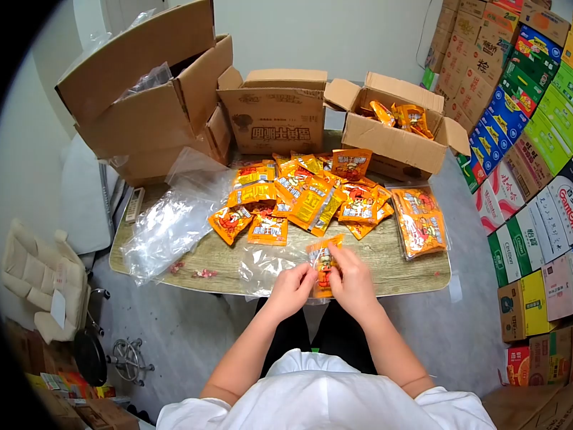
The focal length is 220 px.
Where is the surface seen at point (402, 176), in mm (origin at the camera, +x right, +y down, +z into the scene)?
(315, -108, 540)

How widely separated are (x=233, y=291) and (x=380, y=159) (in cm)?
51.5

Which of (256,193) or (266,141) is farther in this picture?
(266,141)

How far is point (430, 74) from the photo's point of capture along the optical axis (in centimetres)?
167.6

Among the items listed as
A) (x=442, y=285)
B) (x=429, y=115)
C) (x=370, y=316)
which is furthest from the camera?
(x=429, y=115)

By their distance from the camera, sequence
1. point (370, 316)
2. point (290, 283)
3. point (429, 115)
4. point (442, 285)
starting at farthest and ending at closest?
point (429, 115)
point (442, 285)
point (290, 283)
point (370, 316)

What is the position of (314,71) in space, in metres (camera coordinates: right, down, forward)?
(0.070, -0.447, 0.575)

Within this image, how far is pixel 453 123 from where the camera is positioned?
44.1 centimetres

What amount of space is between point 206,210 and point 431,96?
2.367 feet

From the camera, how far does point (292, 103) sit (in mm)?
472

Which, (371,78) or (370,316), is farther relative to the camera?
(371,78)

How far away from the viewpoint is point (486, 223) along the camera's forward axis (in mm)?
1135

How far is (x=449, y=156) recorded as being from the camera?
1.506 metres

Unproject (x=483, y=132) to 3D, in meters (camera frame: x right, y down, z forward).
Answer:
(1.512, -0.670, 1.111)

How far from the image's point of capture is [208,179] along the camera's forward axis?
1.940ft

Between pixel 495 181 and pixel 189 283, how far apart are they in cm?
188.2

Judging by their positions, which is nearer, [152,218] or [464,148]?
[464,148]

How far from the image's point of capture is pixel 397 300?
1013mm

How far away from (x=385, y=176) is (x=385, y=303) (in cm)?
79.5

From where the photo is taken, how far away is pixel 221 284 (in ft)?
1.567

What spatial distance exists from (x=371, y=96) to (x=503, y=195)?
4.330ft

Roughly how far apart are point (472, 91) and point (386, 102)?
1.554 m

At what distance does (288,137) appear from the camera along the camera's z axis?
0.578 metres
